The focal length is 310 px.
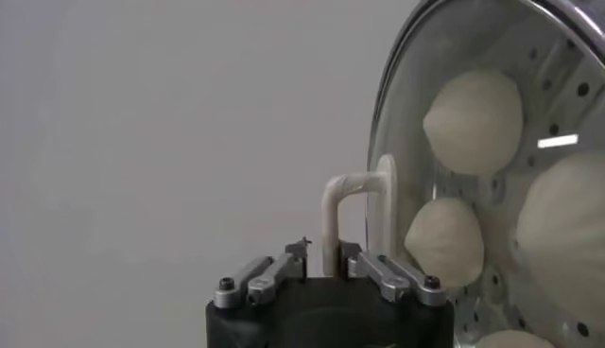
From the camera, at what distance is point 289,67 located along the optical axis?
1.847 ft

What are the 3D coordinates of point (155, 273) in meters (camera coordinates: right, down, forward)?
(-0.252, 0.167, 0.524)

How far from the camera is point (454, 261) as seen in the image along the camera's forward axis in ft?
0.75

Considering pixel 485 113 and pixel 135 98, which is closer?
pixel 485 113

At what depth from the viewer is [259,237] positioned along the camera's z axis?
1.751 feet

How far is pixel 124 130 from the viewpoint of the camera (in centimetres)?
54.2

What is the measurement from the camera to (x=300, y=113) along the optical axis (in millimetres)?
556

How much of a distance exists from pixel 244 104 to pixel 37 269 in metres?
0.45

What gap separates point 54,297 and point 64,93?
349 millimetres

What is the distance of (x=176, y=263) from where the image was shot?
1.720 ft

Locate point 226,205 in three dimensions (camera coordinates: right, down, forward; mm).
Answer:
(-134, 52, 536)

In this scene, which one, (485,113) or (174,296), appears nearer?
(485,113)

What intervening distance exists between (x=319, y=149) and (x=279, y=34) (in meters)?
0.23

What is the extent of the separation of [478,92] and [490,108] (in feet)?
0.06

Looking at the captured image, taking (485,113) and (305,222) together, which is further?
(305,222)

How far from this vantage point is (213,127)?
1.794ft

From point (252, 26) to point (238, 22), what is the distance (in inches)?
1.06

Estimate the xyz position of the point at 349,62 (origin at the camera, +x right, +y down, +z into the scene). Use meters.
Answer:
(0.083, -0.206, 0.569)

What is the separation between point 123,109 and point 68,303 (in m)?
0.34

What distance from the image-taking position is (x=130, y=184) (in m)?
0.54

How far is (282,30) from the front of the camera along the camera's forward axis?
0.57m
